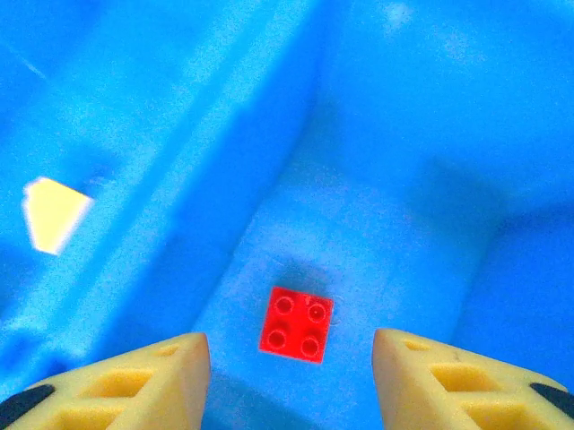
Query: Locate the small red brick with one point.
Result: 297,323
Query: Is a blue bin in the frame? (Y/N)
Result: Y.
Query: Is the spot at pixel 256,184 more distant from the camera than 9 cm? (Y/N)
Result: Y.
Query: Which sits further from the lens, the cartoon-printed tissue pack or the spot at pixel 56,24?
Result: This image doesn't seem to have a cartoon-printed tissue pack in it.
